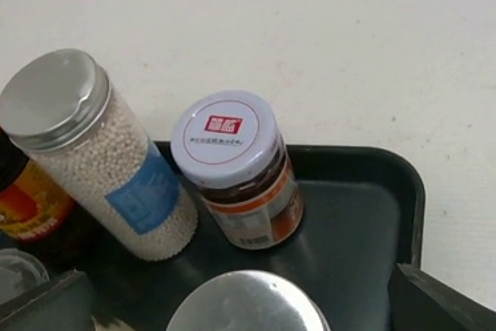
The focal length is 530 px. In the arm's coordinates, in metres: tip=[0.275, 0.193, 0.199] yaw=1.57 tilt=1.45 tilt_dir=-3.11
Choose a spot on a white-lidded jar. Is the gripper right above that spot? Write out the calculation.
White-lidded jar: at (229, 148)
Where the gripper would land: (266, 319)
Gap right in the picture ≈ -0.031 m
Gap up in the picture ≈ 0.119 m
Picture right, in the arm's axes = (cos(yaw), sin(yaw)) = (cos(1.57), sin(1.57)) = (0.001, 1.000)
Picture up, in the arm's axes = (-sin(yaw), cos(yaw)) = (-1.000, 0.001)
Move = gap right × picture right + gap up × picture up = -0.031 × (0.001, 1.000) + 0.119 × (-1.000, 0.001) = (-0.119, -0.031) m
Goal = tip + move = (0.275, 0.193) + (-0.119, -0.031) = (0.156, 0.162) m
Distance to move = √((-0.119)² + (-0.031)²) = 0.123 m
Lined up (within 0.02 m)? 0.123 ≥ 0.02, so no
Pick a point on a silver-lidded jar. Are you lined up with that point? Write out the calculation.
Silver-lidded jar: at (63, 113)
Where the gripper would land: (266, 319)
Gap right in the picture ≈ -0.098 m
Gap up in the picture ≈ 0.112 m
Picture right, in the arm's axes = (cos(yaw), sin(yaw)) = (cos(1.57), sin(1.57)) = (0.001, 1.000)
Picture up, in the arm's axes = (-sin(yaw), cos(yaw)) = (-1.000, 0.001)
Move = gap right × picture right + gap up × picture up = -0.098 × (0.001, 1.000) + 0.112 × (-1.000, 0.001) = (-0.112, -0.098) m
Goal = tip + move = (0.275, 0.193) + (-0.112, -0.098) = (0.163, 0.095) m
Distance to move = √((-0.112)² + (-0.098)²) = 0.149 m
Lined up (within 0.02 m)? 0.149 ≥ 0.02, so no
